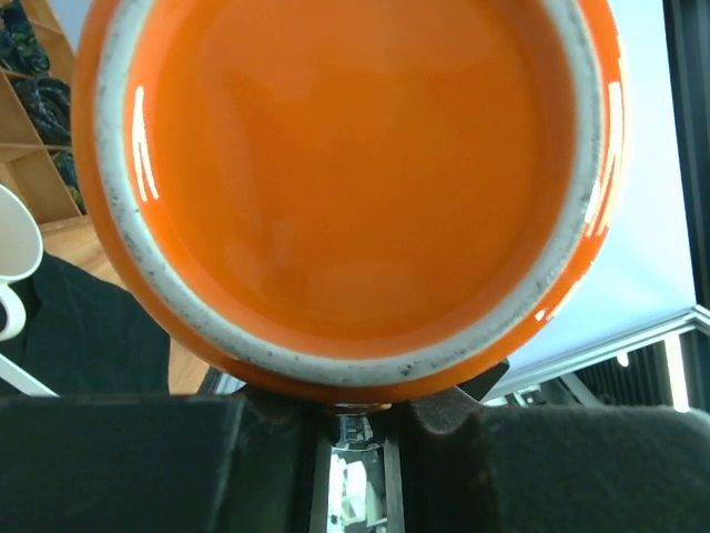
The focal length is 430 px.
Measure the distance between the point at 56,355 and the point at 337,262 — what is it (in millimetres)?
454

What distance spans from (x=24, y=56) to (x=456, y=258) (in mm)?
616

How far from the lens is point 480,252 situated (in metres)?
0.069

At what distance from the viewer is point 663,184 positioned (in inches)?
32.08

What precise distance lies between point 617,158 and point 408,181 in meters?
0.030

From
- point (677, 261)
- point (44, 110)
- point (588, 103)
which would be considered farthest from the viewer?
point (677, 261)

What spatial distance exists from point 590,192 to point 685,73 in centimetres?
90.9

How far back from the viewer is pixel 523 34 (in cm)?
6.5

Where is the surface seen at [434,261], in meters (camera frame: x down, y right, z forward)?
(-0.001, 0.012, 0.070)

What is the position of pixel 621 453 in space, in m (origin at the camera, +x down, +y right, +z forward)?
(0.014, 0.019, 0.032)

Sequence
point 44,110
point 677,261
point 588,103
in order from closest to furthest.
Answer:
1. point 588,103
2. point 44,110
3. point 677,261

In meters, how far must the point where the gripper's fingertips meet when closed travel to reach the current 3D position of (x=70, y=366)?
0.409

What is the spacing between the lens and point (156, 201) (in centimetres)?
7.0

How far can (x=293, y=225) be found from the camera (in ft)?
0.236

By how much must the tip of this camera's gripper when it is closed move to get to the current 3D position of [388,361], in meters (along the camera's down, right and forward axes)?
(-0.004, 0.005, -0.079)

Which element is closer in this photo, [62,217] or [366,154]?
[366,154]

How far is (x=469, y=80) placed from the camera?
69 mm

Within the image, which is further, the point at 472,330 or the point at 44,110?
the point at 44,110

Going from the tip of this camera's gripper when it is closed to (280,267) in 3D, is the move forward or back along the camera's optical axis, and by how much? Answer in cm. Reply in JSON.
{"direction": "back", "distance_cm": 7.7}

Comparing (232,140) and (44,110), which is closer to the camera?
(232,140)

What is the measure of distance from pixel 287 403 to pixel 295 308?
0.055 ft

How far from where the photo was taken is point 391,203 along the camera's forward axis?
0.070m

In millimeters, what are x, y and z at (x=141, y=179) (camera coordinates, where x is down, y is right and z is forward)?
(-15, -35, 69)

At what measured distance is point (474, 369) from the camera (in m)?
0.069

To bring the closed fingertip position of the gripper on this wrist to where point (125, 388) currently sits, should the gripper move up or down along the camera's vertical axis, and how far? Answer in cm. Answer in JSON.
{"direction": "down", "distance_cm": 11.9}

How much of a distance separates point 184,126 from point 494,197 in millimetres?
55

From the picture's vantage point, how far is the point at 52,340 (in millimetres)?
410
